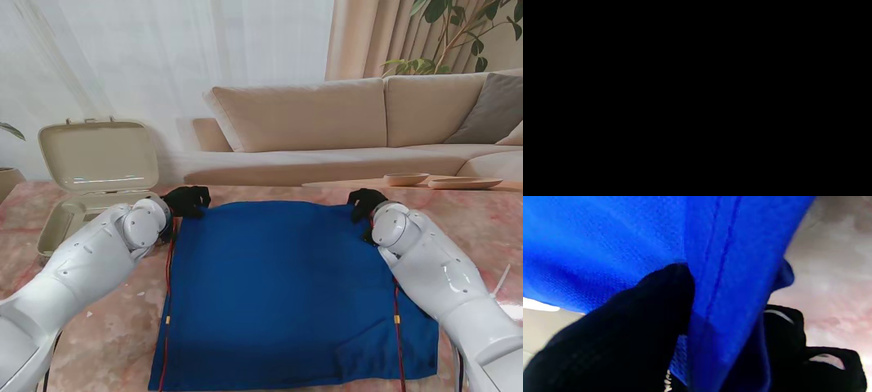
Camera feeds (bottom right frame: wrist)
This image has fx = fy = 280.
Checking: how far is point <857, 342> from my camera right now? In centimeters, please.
Approx. 16.0 centimeters
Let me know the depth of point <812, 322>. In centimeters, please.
Approx. 16.1 centimeters
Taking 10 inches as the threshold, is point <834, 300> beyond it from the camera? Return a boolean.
False
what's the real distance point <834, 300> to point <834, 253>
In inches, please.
Approx. 1.2 inches
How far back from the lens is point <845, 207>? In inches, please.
Approx. 4.1 inches
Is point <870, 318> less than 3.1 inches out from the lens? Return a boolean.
False
